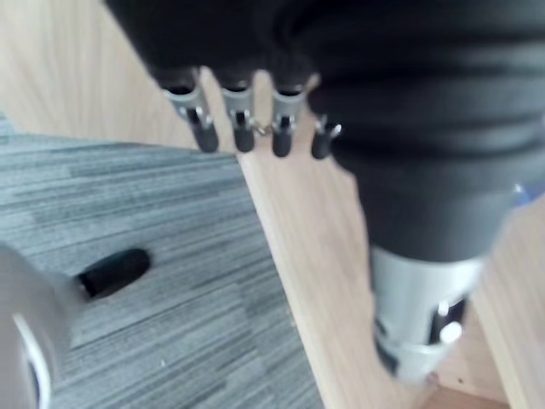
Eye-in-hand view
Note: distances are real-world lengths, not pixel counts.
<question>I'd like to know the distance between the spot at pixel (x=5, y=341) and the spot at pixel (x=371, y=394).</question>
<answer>72.4 centimeters.</answer>
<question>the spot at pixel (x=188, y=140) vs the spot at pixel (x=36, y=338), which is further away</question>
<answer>The spot at pixel (x=188, y=140).</answer>
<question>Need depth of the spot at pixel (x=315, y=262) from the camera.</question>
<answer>64.9 centimeters.</answer>
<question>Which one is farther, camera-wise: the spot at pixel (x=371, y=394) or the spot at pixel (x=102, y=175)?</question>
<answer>The spot at pixel (x=371, y=394).</answer>
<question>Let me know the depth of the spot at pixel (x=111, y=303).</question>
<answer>48.3 centimeters.</answer>
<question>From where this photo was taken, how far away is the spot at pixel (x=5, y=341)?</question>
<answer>16.6 centimeters.</answer>
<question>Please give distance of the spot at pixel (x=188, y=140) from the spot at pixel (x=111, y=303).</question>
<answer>34.9 centimeters.</answer>
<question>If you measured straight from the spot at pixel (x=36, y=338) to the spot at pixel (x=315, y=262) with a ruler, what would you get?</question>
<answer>53.5 centimeters.</answer>
